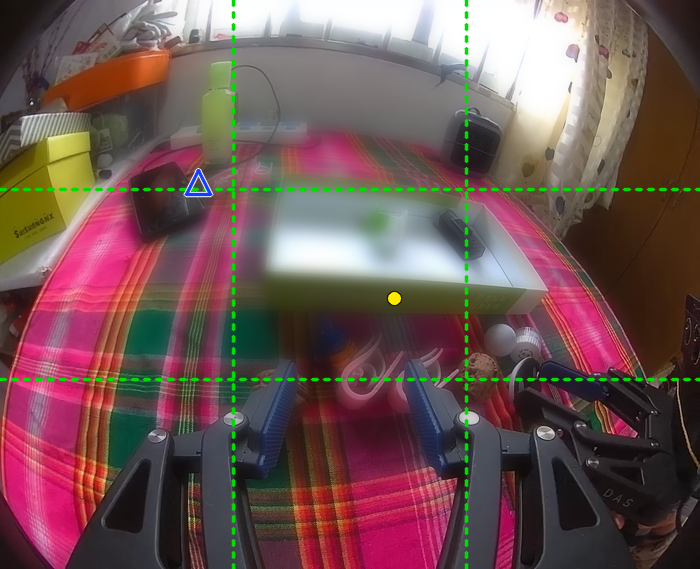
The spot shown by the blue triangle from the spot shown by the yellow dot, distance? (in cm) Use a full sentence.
In the real scene, the spot shown by the blue triangle and the spot shown by the yellow dot are separated by 28.0 cm, point to point.
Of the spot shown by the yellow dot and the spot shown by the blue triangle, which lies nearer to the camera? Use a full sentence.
Of the spot shown by the yellow dot and the spot shown by the blue triangle, nearest the camera position is the spot shown by the yellow dot.
